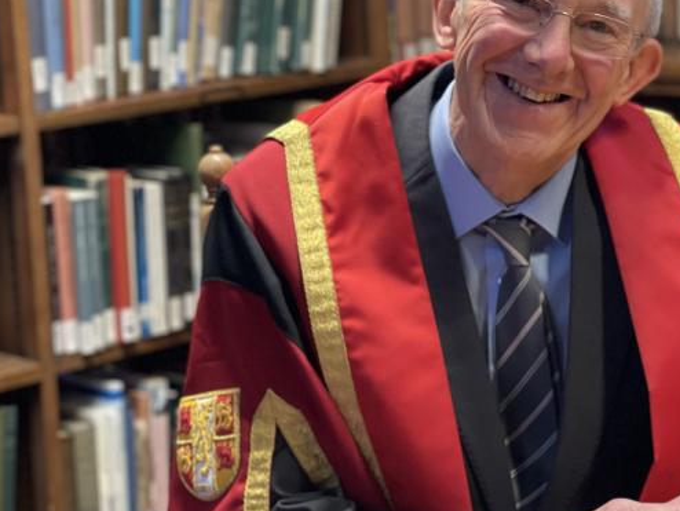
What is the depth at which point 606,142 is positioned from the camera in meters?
2.00

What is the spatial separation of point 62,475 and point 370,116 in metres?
1.41

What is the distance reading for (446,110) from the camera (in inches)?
78.0

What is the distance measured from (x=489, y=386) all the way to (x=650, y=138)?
1.20 ft

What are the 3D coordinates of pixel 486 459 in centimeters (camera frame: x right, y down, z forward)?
(15, 21, 184)

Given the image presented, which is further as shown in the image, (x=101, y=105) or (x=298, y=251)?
(x=101, y=105)

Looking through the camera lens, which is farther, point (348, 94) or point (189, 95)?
point (189, 95)

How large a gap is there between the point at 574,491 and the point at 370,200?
367mm

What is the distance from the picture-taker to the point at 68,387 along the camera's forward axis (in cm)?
330

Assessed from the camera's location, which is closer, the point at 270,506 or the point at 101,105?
the point at 270,506

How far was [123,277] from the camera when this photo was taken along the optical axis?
322cm

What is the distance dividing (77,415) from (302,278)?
146cm

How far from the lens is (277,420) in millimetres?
1820

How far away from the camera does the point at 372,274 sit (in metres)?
1.87

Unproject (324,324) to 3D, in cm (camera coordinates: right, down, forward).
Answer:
(-2, 7, 184)

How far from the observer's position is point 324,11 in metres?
3.45

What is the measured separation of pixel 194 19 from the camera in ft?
10.8

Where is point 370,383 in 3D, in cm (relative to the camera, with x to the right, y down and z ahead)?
(3, 13, 182)

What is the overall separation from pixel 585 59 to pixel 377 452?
45cm

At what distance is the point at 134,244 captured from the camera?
3.24 m

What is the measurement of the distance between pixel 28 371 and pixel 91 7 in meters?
0.62
